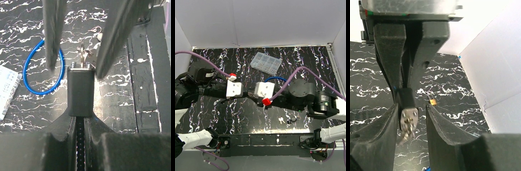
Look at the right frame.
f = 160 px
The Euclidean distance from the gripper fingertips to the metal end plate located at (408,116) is 1.0 cm.
